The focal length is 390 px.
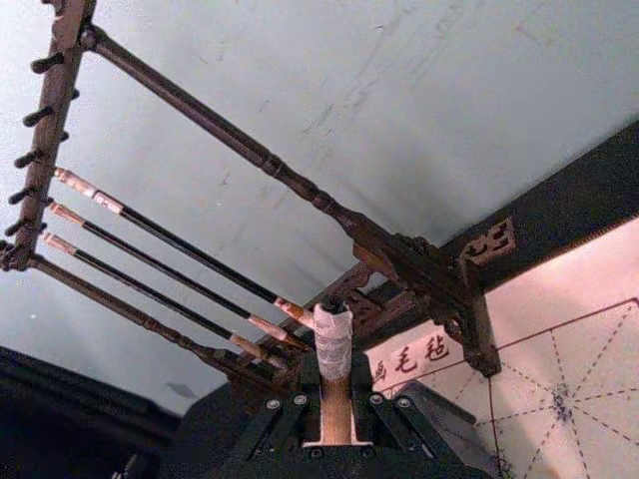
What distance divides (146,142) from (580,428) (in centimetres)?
41.3

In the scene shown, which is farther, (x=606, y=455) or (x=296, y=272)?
(x=296, y=272)

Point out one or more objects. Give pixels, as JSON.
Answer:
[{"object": "white end cap", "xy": [331, 344]}]

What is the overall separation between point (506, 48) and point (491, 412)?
9.84 inches

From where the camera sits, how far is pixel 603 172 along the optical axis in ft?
0.939

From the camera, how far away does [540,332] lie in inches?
10.08

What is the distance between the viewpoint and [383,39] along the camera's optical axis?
11.28 inches

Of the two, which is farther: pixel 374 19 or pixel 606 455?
pixel 374 19

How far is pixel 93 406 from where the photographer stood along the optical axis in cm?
86.4

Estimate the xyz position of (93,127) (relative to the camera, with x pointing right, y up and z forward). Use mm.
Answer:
(-223, 113, 390)

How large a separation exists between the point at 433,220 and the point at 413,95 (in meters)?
0.130

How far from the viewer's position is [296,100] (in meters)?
0.332

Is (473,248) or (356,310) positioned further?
(473,248)

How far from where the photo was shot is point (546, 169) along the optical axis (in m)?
0.330

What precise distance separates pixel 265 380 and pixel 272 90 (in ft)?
0.964

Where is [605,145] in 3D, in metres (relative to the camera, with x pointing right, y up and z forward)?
(0.221, 0.073, 0.298)

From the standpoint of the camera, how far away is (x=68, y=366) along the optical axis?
0.863m

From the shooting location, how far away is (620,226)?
0.248 metres
